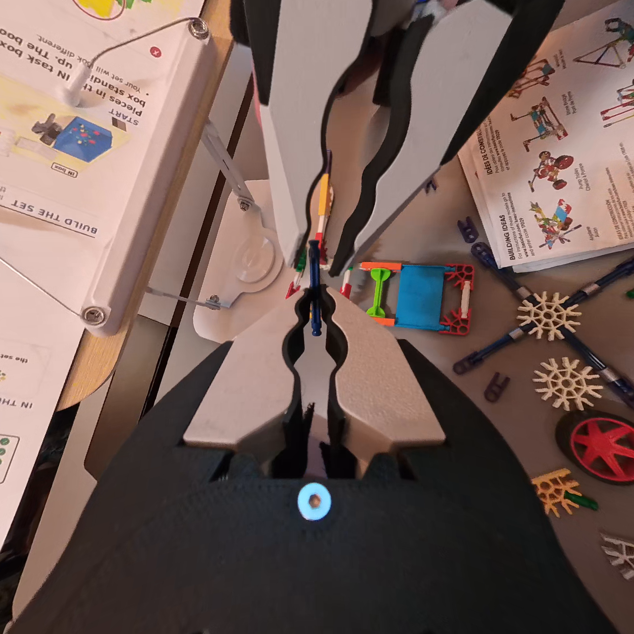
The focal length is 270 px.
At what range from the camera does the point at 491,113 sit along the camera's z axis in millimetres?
232

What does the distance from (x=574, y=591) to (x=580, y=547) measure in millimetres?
225

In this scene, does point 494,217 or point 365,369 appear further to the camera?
point 494,217

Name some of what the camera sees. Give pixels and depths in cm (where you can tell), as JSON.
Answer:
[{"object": "colourful model", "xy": [416, 298], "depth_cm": 24.8}, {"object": "dark blue rod", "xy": [314, 288]}, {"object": "booklet", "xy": [562, 164], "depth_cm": 20.8}]

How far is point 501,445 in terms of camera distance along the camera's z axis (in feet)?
0.204

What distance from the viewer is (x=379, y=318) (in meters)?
0.250

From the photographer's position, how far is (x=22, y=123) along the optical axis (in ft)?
0.518

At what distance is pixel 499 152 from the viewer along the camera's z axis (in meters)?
0.228

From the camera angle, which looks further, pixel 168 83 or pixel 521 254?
pixel 521 254

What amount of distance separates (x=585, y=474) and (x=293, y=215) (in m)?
0.260

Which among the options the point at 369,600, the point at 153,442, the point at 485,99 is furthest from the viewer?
the point at 485,99

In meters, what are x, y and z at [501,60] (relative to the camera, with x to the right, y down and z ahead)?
(0.059, -0.082, 0.085)

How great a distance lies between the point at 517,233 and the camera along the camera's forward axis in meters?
0.213

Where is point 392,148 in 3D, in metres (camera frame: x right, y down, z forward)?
(0.029, -0.065, 0.103)

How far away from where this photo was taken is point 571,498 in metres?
0.182

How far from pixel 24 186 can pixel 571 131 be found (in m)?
0.384

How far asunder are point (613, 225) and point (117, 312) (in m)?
0.346

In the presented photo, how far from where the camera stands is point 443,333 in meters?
0.239
